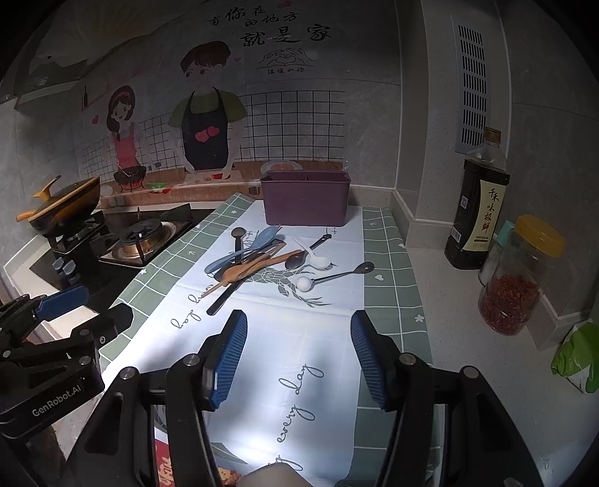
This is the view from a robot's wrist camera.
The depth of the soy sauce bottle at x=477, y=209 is 11.8 inches.
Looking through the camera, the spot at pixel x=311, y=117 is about 20.2 inches away.
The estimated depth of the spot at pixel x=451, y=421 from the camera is 1.9 inches.
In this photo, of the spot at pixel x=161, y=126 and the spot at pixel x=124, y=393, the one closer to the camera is the spot at pixel x=124, y=393.
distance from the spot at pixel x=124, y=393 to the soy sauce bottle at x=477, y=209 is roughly 18.0 inches
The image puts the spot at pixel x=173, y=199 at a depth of 27.3 inches.
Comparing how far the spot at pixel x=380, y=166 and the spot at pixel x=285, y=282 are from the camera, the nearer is the spot at pixel x=285, y=282.
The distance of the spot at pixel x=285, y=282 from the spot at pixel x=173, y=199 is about 22.9 inches.
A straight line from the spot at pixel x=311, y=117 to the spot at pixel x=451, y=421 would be 24.3 inches long.
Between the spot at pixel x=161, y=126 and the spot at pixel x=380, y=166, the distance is 27.0 inches.
